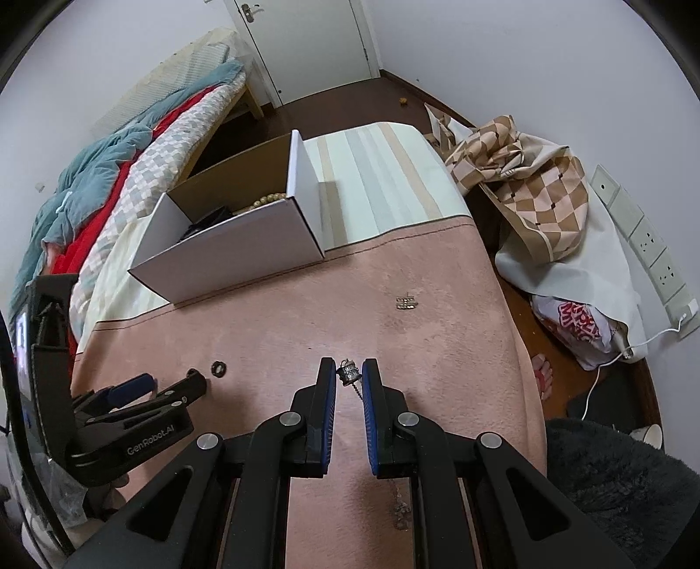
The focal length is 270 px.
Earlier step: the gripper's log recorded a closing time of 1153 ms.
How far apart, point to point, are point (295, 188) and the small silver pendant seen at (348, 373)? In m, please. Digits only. 0.123
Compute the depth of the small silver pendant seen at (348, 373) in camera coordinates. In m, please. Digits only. 0.126
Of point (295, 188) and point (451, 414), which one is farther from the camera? point (295, 188)
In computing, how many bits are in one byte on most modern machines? Eight bits
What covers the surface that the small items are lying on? They are lying on a pinkish-brown covering with a leathery look.
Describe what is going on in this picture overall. A pair of dark gripper jaws is holding a small silvery piece of jewelry over a covered table. An open white box and a few other small trinkets are on the table, and a second gripper is at the left. Behind the table are a bed with rumpled bedding and a closed door.
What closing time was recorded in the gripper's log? 1153 ms
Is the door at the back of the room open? No, it is closed.
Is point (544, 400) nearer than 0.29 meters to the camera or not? nope
